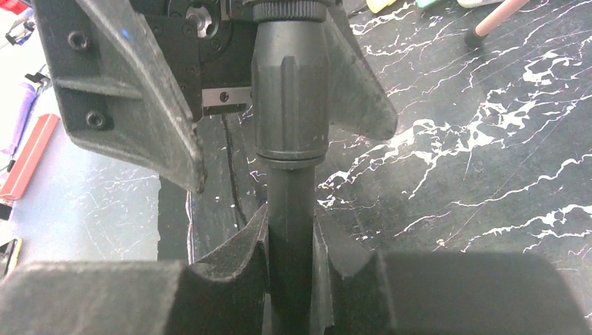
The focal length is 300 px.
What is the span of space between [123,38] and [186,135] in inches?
1.49

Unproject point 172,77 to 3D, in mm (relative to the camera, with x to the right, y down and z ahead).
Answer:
(-39, -29, 93)

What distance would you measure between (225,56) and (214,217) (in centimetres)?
25.1

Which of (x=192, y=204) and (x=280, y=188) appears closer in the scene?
(x=280, y=188)

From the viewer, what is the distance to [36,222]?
542mm

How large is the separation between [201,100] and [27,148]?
73.8cm

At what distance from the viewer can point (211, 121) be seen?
1.541 feet

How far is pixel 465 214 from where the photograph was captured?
0.863 ft

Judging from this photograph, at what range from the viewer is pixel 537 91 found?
285 mm

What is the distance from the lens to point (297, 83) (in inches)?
3.26

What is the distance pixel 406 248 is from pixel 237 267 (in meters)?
0.234

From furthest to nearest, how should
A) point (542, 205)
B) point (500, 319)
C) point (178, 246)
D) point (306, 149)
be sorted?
point (178, 246)
point (542, 205)
point (306, 149)
point (500, 319)

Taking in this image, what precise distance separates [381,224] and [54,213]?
0.569 metres

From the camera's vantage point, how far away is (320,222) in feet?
0.366

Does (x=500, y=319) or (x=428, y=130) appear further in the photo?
(x=428, y=130)

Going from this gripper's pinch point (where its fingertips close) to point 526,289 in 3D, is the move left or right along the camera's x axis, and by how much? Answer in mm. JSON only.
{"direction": "right", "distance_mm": 26}

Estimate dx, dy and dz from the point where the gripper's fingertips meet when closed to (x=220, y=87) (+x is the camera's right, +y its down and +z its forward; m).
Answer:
(-0.041, -0.067, 0.024)

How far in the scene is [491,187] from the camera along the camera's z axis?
10.42 inches

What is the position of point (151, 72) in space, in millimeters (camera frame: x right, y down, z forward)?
(-43, -29, 90)

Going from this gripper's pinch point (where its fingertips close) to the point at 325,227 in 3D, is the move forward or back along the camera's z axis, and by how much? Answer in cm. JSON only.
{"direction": "back", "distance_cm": 4.2}

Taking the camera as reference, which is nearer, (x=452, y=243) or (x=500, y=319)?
(x=500, y=319)

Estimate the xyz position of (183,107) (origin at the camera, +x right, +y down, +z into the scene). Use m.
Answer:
(-0.034, -0.019, 0.089)

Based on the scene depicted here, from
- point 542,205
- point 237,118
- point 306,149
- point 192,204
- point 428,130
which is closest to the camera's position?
point 306,149

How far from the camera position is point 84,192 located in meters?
0.522

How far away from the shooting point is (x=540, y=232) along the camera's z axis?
23.5cm

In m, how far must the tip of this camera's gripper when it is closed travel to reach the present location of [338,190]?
0.182

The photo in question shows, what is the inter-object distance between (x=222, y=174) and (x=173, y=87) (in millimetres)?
325
